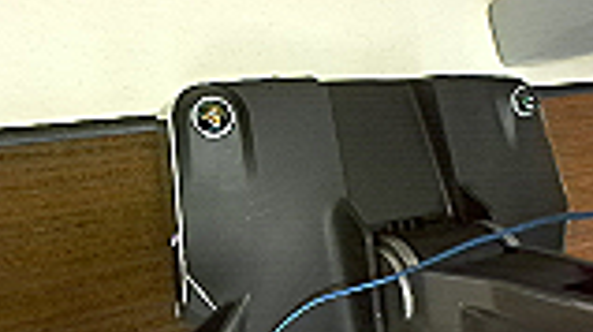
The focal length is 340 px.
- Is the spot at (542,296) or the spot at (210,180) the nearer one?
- the spot at (542,296)
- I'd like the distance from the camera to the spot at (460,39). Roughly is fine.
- 95 centimetres
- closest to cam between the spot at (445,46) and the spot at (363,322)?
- the spot at (363,322)
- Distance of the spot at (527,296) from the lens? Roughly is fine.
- 29 centimetres
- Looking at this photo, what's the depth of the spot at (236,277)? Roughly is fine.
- 41 centimetres
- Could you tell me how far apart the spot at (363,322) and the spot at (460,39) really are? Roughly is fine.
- 85 centimetres
